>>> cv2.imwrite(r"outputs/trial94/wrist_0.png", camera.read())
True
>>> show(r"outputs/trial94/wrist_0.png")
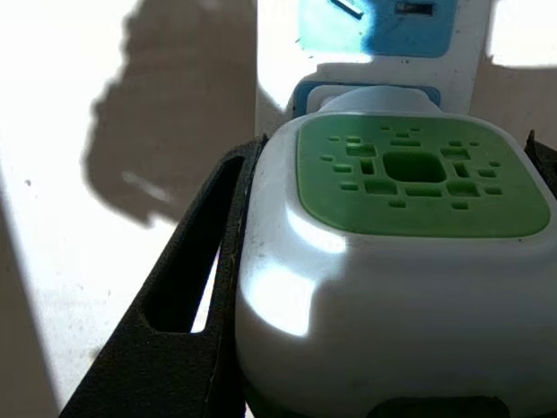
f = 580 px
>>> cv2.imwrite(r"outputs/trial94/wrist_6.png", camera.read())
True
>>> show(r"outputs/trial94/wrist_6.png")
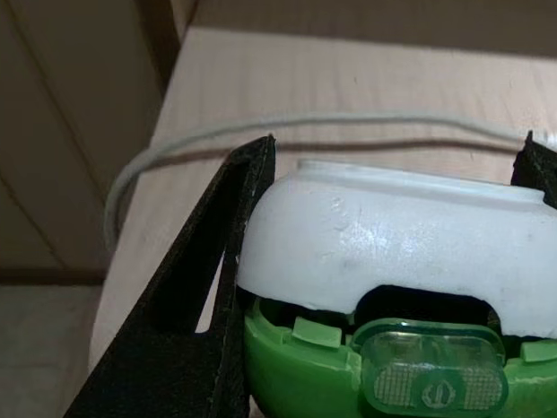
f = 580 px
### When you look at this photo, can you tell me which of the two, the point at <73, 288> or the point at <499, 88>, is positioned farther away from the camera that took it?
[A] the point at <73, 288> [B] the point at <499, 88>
A

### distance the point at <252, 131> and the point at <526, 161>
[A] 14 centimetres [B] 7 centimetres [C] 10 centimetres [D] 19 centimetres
D

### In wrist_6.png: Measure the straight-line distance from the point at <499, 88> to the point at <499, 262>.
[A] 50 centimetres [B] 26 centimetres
B

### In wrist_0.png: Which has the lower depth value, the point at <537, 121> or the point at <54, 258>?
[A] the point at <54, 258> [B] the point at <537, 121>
B

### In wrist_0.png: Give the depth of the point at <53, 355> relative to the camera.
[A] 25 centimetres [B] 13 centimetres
A

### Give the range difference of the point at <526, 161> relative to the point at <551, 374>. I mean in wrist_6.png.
4 centimetres

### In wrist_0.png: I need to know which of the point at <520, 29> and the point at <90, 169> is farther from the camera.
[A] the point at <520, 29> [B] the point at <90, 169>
B

